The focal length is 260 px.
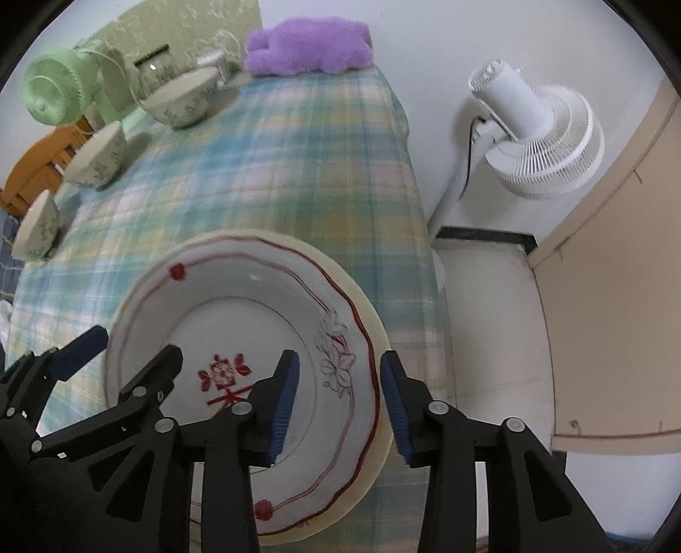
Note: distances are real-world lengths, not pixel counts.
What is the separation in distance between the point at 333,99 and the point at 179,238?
0.894ft

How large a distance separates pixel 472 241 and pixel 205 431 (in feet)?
3.882

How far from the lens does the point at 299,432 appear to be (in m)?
0.113

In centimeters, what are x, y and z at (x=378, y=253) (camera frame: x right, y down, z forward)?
(2.9, -1.8, 20.3)

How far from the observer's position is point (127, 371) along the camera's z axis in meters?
0.109

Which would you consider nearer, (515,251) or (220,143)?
(220,143)

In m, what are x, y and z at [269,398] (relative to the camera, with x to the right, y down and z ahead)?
(-0.024, 0.041, 0.080)

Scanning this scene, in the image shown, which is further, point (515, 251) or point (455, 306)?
point (515, 251)

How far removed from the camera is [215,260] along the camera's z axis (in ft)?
0.479

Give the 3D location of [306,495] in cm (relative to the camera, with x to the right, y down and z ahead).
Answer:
(-1.6, 10.3, 9.1)

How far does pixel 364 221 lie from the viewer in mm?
216

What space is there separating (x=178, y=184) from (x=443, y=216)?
2.008 ft

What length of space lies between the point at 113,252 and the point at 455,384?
3.244 feet

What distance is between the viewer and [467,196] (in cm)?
79.6

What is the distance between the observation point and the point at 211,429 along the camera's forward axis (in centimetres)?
6.1

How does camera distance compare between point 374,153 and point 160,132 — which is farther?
point 160,132

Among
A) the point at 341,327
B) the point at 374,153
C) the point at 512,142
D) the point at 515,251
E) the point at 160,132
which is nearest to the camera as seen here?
the point at 341,327

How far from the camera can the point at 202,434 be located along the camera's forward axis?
2.46 inches

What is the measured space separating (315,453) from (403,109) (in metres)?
0.628

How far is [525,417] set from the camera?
0.731 m

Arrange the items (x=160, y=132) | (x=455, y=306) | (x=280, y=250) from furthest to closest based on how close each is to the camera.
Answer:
1. (x=455, y=306)
2. (x=160, y=132)
3. (x=280, y=250)

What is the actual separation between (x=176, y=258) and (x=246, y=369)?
0.081m

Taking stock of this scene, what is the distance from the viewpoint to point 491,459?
60 mm
